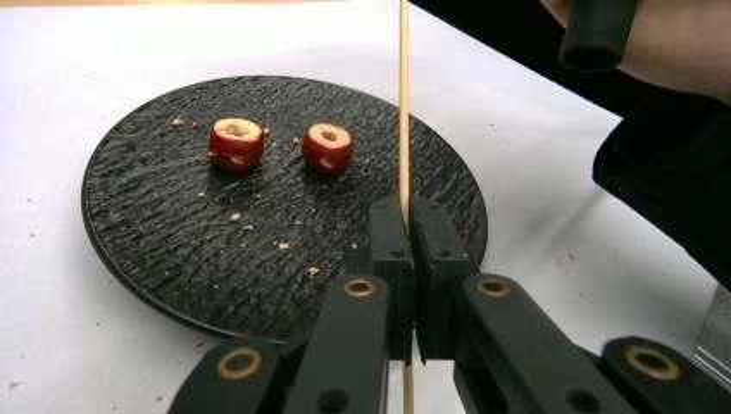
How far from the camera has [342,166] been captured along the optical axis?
0.742 feet

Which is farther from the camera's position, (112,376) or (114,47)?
(114,47)

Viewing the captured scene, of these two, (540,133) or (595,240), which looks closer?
(595,240)

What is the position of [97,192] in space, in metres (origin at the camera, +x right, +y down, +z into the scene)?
(-0.119, -0.007, 0.165)

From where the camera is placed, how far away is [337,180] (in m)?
0.227

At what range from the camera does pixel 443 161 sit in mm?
248

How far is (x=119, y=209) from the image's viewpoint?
0.538 ft

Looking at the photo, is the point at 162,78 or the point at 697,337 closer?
the point at 697,337

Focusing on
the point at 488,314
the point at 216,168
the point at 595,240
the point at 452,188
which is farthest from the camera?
the point at 595,240

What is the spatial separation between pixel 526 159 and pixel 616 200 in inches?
3.00

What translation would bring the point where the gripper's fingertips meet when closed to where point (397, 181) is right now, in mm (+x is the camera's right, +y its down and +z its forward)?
(10, -23, 122)

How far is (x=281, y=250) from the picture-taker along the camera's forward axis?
17.9 centimetres

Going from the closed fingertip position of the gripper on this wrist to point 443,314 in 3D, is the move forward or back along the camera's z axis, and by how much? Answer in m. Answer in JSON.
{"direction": "back", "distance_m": 0.037}

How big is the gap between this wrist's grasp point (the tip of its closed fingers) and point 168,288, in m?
0.092

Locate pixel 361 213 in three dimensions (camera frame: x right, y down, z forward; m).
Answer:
(-0.003, 0.003, 0.211)

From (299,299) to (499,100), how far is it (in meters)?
0.323

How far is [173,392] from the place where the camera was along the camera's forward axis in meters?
0.136

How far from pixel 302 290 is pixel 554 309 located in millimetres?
139

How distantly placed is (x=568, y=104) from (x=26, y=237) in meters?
0.476

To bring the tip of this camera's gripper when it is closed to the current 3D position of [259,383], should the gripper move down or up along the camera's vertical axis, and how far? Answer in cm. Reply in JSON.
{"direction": "down", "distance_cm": 1.7}

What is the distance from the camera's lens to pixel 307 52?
1.214 ft

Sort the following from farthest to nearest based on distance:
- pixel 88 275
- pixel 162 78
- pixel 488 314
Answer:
pixel 162 78 → pixel 88 275 → pixel 488 314

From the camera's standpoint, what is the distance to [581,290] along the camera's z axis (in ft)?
0.721

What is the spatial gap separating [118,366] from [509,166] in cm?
28.1

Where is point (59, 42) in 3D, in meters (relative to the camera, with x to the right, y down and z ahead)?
(-0.234, -0.126, 0.283)

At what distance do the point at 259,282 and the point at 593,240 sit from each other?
0.224 metres

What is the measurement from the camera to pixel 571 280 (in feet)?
0.735
